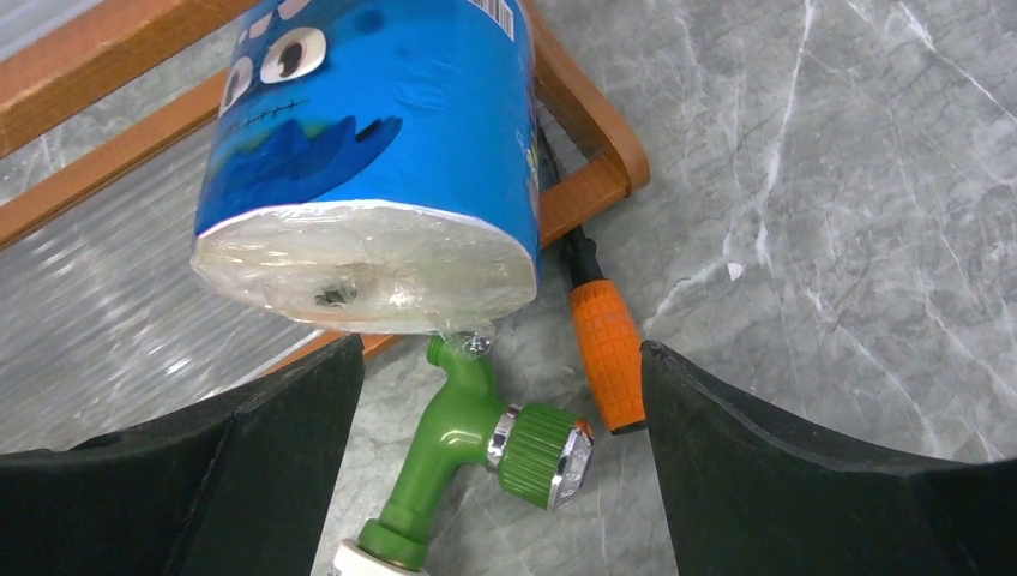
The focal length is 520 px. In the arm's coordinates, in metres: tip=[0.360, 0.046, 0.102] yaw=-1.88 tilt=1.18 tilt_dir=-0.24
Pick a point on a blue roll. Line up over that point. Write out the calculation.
Blue roll: pixel (368, 231)
Where the gripper would land: (541, 388)
Error right in the image ≈ -0.027 m
Error up in the image ≈ 0.026 m
Image right, in the arm's axes = (cos(yaw), sin(yaw)) = (cos(-1.88), sin(-1.88)) = (-0.304, -0.953)
Image up, in the arm's axes = (-sin(yaw), cos(yaw)) = (0.953, -0.304)
Move = error right × image right + error up × image up = -0.027 × (-0.304, -0.953) + 0.026 × (0.953, -0.304) = (0.033, 0.018) m
New position = tip + move = (0.360, 0.046) + (0.033, 0.018) = (0.393, 0.064) m
Distance to move = √(0.033² + 0.018²) = 0.038 m
Lined up to begin with (within 0.02 m)? 0.038 ≥ 0.02, so no
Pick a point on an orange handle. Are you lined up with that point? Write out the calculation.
Orange handle: pixel (605, 327)
Where the gripper would land: (541, 388)
Error right in the image ≈ 0.030 m
Error up in the image ≈ 0.022 m
Image right, in the arm's axes = (cos(yaw), sin(yaw)) = (cos(-1.88), sin(-1.88)) = (-0.304, -0.953)
Image up, in the arm's axes = (-sin(yaw), cos(yaw)) = (0.953, -0.304)
Move = error right × image right + error up × image up = 0.030 × (-0.304, -0.953) + 0.022 × (0.953, -0.304) = (0.012, -0.035) m
New position = tip + move = (0.360, 0.046) + (0.012, -0.035) = (0.372, 0.011) m
Distance to move = √(0.012² + (-0.035)²) = 0.037 m
Lined up (within 0.02 m)? 0.037 ≥ 0.02, so no
